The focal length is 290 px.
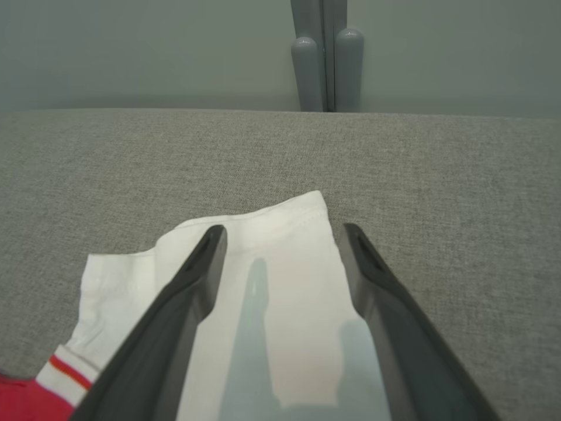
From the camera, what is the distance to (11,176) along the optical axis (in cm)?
20.6

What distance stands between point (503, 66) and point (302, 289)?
44.5 centimetres

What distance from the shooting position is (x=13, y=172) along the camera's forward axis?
0.209 metres

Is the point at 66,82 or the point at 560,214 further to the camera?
the point at 66,82

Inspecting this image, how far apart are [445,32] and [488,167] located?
30.0 cm

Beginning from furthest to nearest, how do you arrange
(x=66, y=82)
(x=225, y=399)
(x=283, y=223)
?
1. (x=66, y=82)
2. (x=283, y=223)
3. (x=225, y=399)

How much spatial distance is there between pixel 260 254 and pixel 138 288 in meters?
0.066

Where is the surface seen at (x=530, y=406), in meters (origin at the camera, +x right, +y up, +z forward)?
(0.094, -0.074, 0.105)

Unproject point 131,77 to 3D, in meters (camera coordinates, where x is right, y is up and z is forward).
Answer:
(-0.264, 0.237, 0.497)

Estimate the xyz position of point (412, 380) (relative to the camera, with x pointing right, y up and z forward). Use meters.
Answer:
(0.027, -0.035, 0.060)

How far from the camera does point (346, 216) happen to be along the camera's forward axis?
15.5 cm

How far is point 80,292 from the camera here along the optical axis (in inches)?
5.94

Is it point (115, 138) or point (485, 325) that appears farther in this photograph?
point (115, 138)

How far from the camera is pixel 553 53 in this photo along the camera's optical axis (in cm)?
35.1

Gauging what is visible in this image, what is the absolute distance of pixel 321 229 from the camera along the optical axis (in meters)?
0.152

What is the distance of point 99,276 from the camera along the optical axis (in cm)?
15.0

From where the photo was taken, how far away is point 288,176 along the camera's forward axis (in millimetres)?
175

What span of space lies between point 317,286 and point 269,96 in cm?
41.7

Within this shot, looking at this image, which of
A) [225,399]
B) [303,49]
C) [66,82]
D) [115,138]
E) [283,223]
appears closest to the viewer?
[225,399]

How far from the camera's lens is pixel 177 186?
0.180 meters

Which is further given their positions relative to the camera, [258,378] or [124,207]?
[124,207]

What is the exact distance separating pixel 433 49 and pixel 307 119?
30.0 cm

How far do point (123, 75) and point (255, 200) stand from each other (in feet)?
1.578
